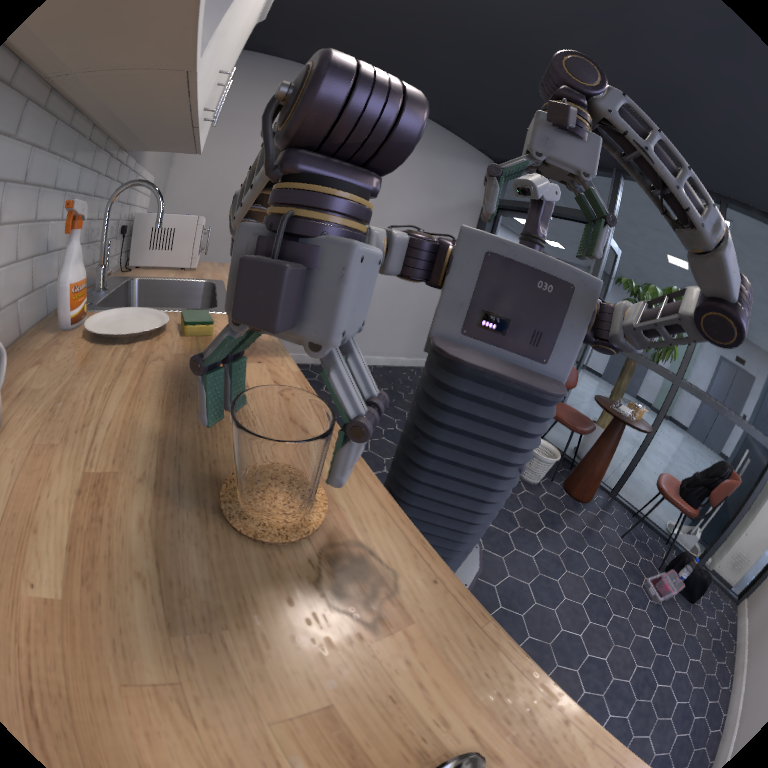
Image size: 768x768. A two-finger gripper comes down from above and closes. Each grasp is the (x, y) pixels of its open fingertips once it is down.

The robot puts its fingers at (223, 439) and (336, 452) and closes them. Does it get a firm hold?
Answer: Yes

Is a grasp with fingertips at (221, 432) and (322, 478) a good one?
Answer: Yes

